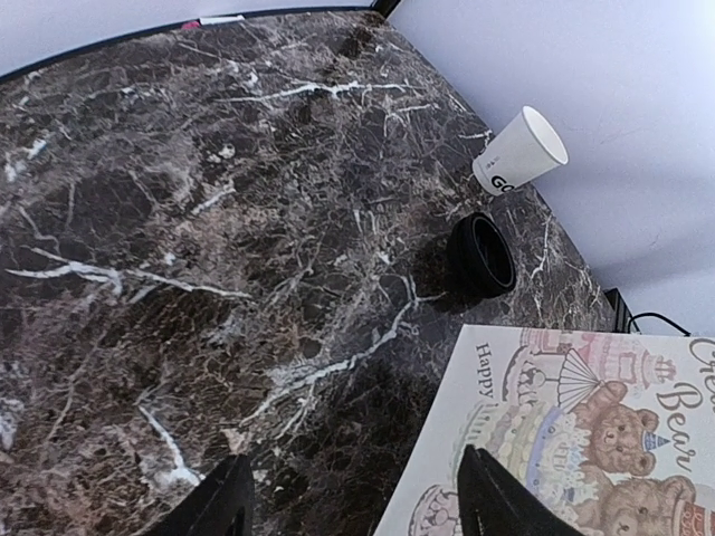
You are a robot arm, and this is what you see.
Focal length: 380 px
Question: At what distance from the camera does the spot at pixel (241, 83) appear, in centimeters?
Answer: approx. 33.8cm

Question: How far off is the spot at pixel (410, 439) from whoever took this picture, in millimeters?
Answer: approx. 283mm

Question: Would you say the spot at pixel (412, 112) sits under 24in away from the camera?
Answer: yes

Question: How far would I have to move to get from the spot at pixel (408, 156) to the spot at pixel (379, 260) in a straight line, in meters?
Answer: approx. 0.155m

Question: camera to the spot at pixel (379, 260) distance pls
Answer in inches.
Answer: approx. 13.3in

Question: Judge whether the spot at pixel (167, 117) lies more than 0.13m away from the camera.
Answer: yes

